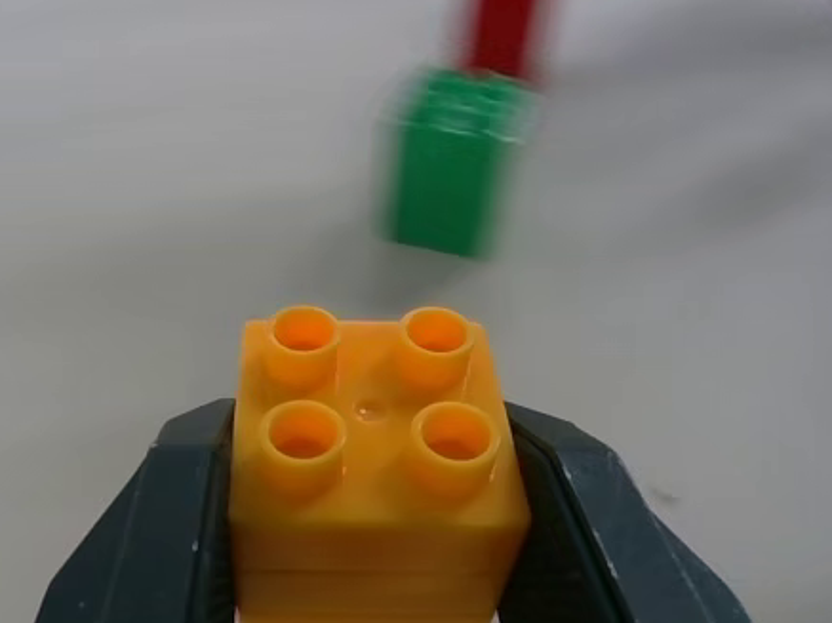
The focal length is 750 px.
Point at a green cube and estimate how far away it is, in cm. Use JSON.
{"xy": [461, 122], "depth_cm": 19.9}
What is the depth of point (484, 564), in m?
0.08
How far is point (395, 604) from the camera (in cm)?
8.7
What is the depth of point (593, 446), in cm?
7.8
